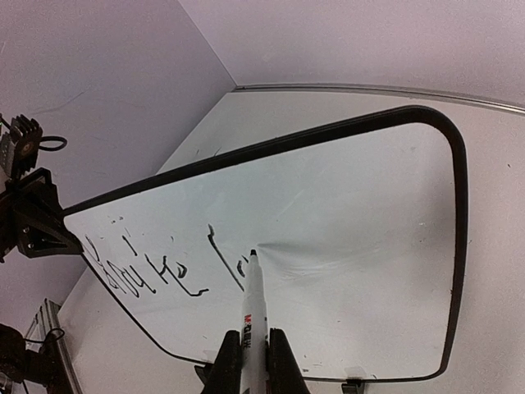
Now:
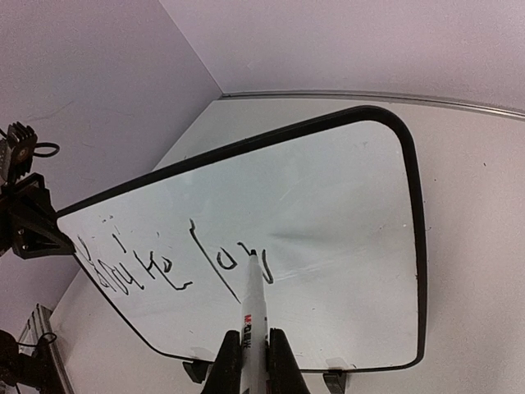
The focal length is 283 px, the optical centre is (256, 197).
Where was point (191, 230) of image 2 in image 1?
[209, 236]
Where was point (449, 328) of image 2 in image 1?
[471, 337]
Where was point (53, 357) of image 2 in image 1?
[61, 353]
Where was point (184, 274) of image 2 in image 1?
[199, 281]
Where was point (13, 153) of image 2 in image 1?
[16, 147]
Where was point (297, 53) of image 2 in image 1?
[314, 46]
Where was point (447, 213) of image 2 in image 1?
[471, 217]
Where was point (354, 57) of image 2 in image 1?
[374, 51]
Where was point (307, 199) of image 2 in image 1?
[343, 208]
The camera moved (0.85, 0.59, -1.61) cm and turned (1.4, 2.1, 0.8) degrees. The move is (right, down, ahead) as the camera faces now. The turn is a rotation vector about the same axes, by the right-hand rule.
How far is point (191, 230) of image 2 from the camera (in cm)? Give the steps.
Same point in image 1: (209, 236)
Lens distortion: small
Without the rotation = (209, 236) rotated by (-1.4, -2.1, -0.8) degrees = (199, 244)
Shift in y = 244 - 230 = 14 px
Pixels from centre = 244 - 197 = 47 px
Depth = (focal length * move down - pixels from centre * move ahead) / shift = (283 * 0.59 - 47 * (-1.61)) / 14 = (166.97 - (-75.67)) / 14 = 242.64 / 14 = 17.3 cm
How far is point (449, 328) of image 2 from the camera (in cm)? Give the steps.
Same point in image 1: (471, 337)
Lens distortion: too large to triangulate
Estimated depth ~ 20.0 cm
